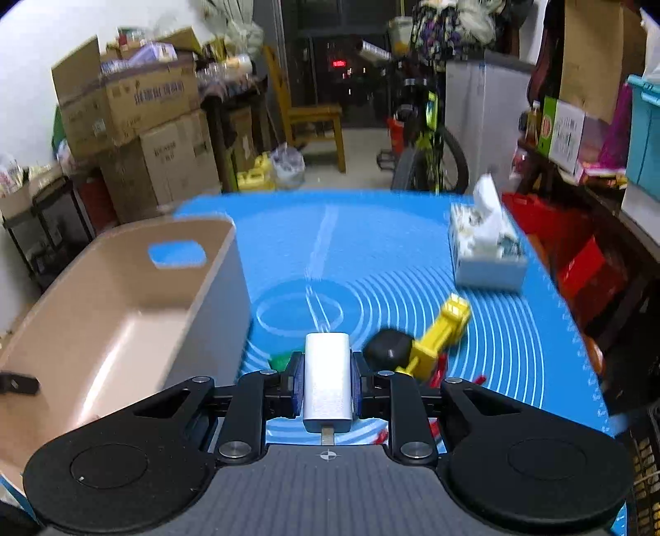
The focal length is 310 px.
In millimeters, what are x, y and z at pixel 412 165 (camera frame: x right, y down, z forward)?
(193, -289, 653)

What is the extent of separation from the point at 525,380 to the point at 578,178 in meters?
0.762

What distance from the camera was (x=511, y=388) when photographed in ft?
0.800

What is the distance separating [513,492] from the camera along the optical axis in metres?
0.039

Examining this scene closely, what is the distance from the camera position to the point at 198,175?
1.043 meters

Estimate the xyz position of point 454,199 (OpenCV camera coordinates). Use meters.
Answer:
(0.242, -0.176, 0.544)

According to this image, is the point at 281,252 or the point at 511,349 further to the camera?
the point at 281,252

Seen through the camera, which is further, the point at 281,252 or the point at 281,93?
the point at 281,93

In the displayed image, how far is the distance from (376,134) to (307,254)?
9.079ft

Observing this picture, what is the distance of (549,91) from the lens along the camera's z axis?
2.428ft

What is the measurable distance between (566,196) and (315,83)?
256.0cm

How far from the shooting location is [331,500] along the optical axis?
0.145 feet

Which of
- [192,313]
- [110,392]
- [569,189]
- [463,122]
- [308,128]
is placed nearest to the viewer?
[192,313]

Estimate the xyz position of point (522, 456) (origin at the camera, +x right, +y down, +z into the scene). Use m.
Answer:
(0.040, 0.034, 0.048)

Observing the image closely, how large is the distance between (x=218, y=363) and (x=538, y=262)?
1.449ft

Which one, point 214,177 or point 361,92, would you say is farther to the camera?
point 361,92

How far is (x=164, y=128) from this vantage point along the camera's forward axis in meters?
0.798

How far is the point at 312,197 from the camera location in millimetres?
585

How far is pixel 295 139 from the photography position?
183.8 cm

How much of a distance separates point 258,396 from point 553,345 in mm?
332

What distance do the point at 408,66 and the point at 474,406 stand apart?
54.55 inches

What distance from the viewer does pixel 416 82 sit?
67.2 cm

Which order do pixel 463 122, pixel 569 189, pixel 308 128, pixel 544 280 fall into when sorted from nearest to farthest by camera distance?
pixel 544 280 < pixel 569 189 < pixel 463 122 < pixel 308 128
